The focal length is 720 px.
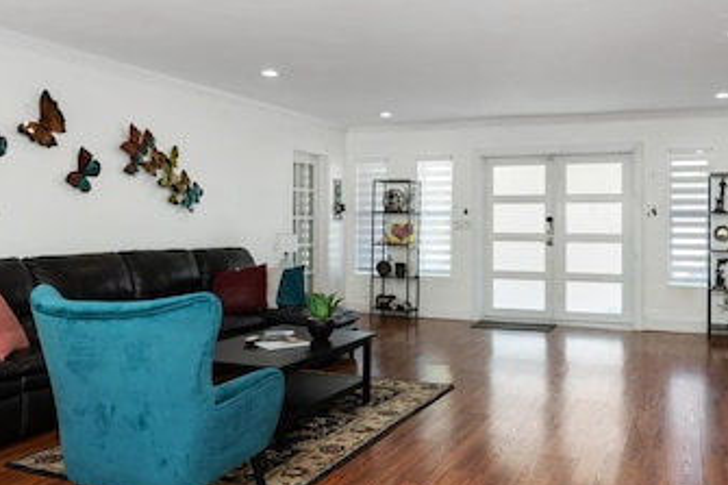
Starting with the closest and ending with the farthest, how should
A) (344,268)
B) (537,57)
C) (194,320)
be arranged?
(194,320) < (537,57) < (344,268)

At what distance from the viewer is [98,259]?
5.46 metres

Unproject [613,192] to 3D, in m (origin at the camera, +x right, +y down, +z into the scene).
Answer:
(2.92, -0.58, 8.17)

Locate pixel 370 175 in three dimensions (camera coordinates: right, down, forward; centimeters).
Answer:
(10, -89, 941)

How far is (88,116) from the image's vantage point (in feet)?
18.6

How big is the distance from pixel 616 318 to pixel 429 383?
143 inches

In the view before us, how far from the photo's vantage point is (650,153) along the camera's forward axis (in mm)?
7860

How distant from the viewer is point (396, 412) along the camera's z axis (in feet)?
15.3

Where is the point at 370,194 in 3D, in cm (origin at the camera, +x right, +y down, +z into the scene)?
(11, -63, 944)

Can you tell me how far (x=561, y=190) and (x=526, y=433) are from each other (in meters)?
4.77

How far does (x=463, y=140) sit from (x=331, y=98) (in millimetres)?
2273

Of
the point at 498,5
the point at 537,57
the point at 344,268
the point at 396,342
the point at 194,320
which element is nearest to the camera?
the point at 194,320

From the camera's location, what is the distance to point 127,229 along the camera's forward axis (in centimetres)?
608

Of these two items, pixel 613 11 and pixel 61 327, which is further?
pixel 613 11

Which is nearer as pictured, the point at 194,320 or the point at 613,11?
the point at 194,320

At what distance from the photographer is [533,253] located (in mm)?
8635

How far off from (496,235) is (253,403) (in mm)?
6225

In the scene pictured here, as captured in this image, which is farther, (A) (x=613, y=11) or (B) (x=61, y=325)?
(A) (x=613, y=11)

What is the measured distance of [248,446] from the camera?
10.0ft

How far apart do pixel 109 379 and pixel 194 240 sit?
13.8 ft

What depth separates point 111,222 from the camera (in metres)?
5.94

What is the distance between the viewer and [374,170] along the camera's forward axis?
9.38 meters

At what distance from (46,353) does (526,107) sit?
579 cm
